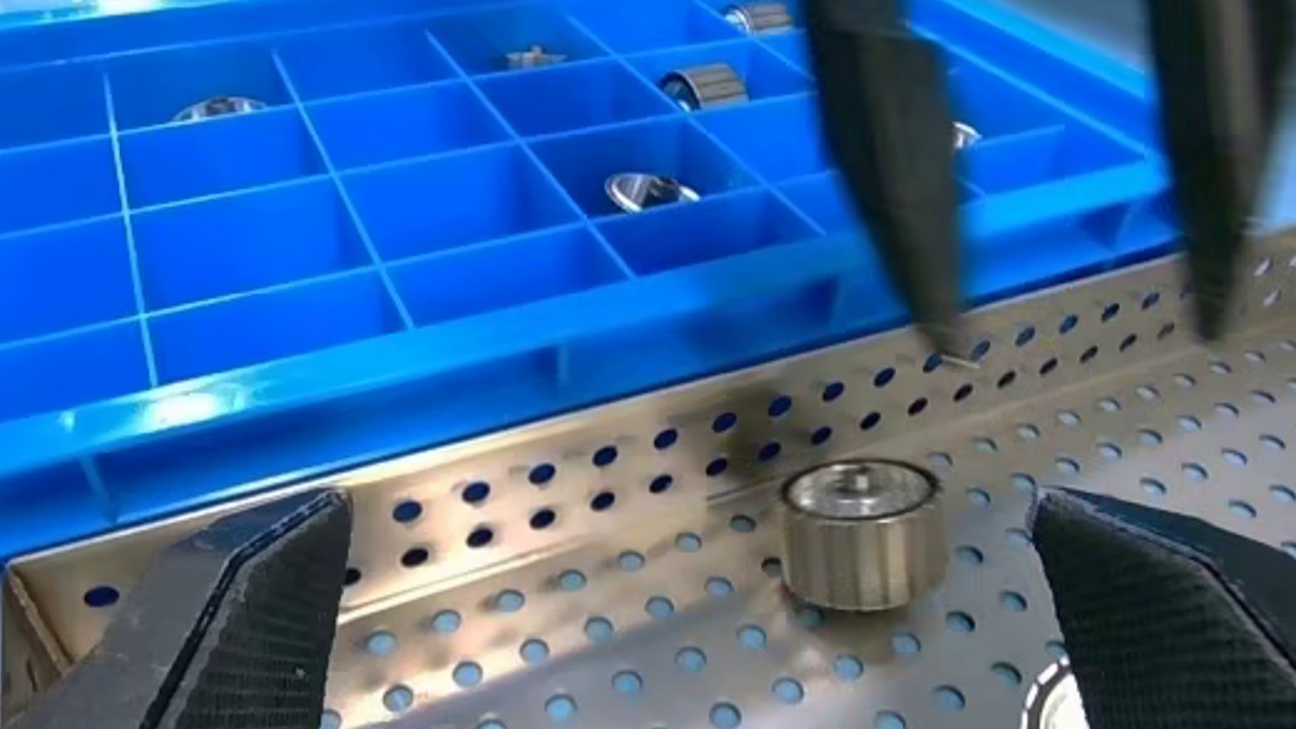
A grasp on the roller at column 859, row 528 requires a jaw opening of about 3.3 cm.
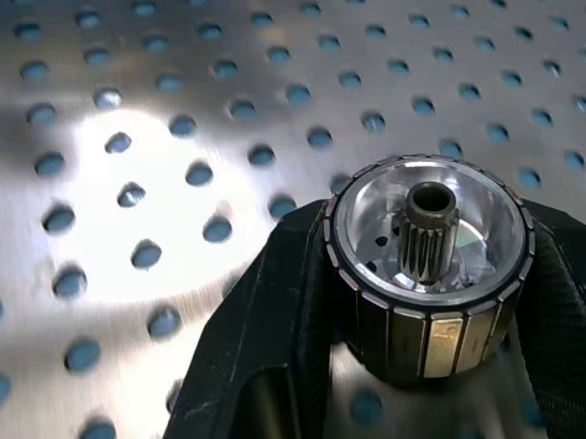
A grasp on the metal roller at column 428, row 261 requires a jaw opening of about 3.2 cm.
